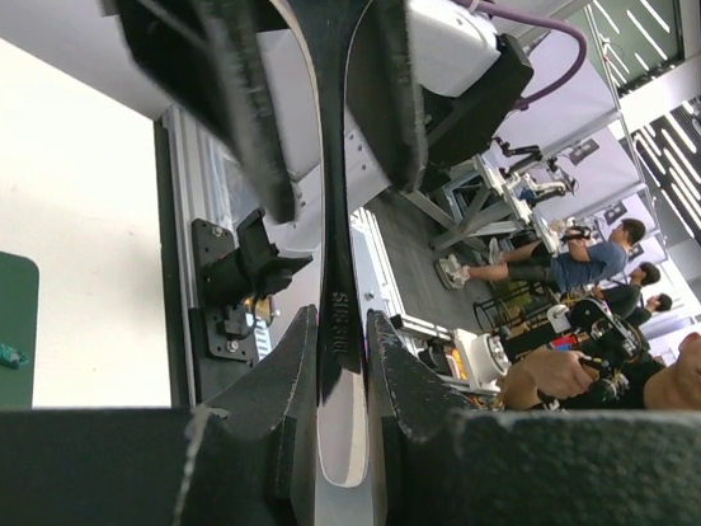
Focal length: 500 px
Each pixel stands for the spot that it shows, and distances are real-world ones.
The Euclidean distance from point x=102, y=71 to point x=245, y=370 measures 45.7 centimetres.
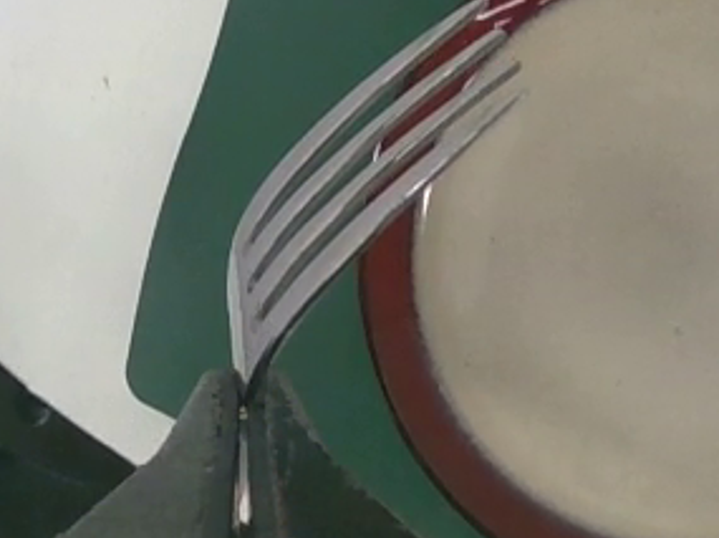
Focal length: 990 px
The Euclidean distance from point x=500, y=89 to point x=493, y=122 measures 1.1 centimetres.
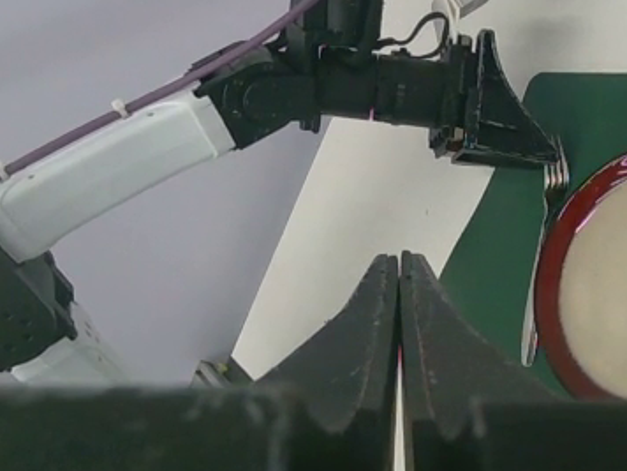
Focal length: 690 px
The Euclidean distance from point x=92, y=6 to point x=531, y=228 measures 61.6 centimetres.
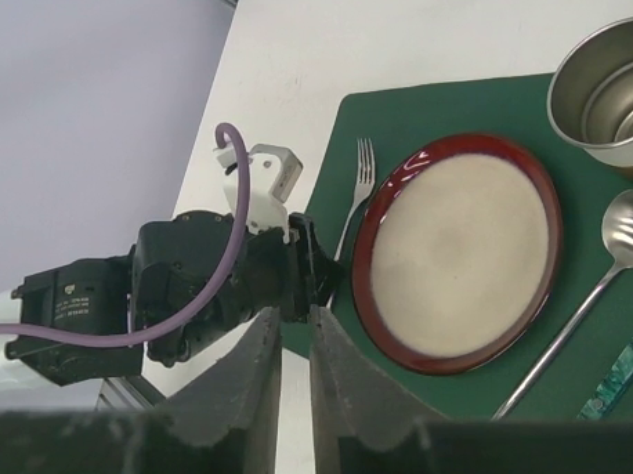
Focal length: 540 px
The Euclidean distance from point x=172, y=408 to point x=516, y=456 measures 5.9 centimetres.
